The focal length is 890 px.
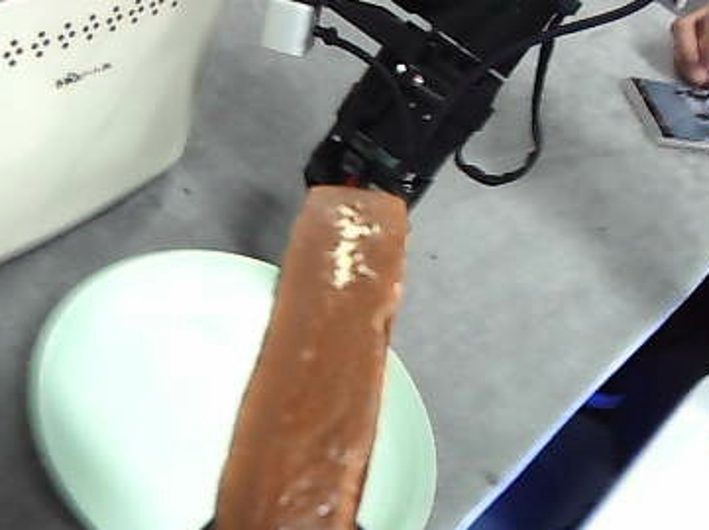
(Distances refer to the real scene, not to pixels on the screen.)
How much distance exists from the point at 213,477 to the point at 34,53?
8.07 inches

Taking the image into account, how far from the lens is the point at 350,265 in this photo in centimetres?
11.5

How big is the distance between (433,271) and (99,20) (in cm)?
27.2

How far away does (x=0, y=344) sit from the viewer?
0.428m

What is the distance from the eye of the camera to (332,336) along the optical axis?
0.355 ft

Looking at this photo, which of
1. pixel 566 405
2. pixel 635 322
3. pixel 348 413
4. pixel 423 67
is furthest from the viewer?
pixel 635 322

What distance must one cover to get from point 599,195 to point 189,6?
14.90 inches

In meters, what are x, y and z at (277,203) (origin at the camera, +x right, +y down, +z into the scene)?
(-0.048, -0.039, 0.565)

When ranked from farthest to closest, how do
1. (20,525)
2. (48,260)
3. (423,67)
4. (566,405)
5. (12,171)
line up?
(566,405) > (48,260) > (423,67) > (12,171) > (20,525)

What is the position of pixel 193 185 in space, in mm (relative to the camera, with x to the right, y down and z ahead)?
(-99, -49, 549)

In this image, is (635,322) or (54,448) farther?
(635,322)

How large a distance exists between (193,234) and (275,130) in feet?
0.403

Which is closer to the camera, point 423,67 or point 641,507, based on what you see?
point 423,67

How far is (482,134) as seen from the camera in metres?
0.695

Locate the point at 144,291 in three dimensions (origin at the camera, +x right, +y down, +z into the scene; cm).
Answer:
(-11.2, 1.4, 46.8)

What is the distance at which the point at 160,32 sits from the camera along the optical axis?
0.422m

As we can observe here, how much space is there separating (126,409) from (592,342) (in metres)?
0.307

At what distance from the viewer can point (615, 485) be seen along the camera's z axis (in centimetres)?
51.0

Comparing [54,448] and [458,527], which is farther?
[458,527]

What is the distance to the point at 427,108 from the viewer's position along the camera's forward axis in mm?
440

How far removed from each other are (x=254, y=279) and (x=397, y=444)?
4.77 inches

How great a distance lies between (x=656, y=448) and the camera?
537 mm

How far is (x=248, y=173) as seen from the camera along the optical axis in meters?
0.574
